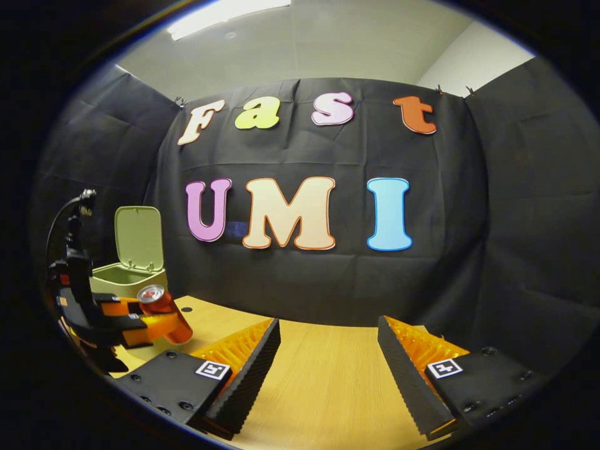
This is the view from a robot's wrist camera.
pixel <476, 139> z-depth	600 mm
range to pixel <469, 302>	566 mm
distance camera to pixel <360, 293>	684 mm
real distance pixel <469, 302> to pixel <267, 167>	1108 mm
